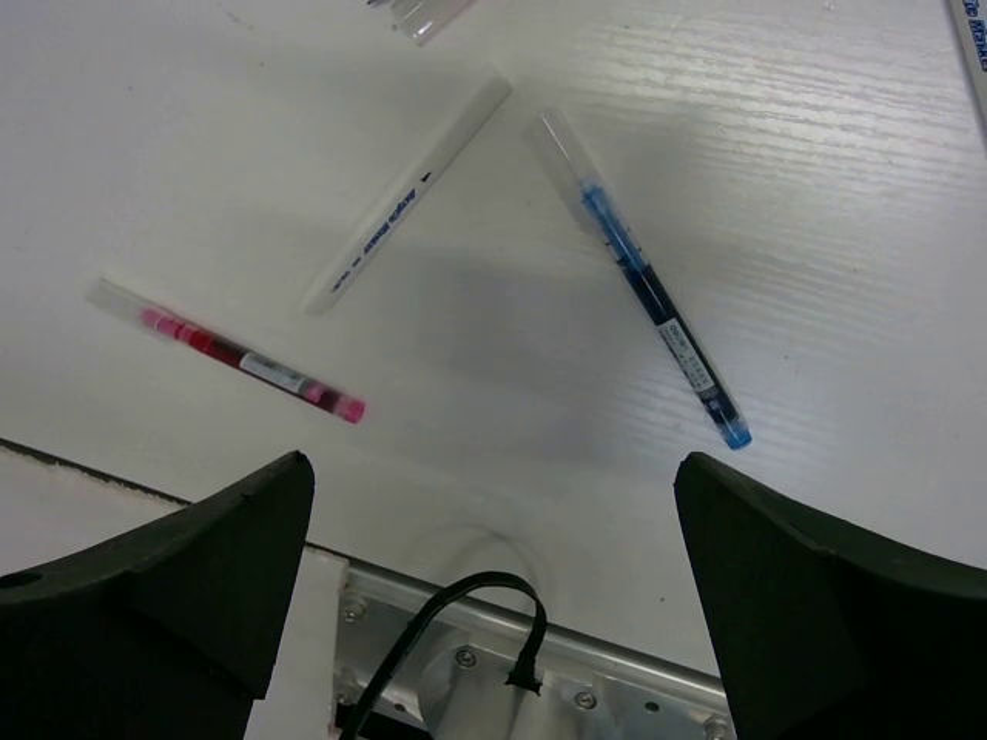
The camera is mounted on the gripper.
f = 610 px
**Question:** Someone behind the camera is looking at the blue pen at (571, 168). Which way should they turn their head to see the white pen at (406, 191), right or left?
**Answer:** Left.

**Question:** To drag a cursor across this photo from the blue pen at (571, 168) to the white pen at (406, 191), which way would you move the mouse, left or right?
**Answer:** Left.

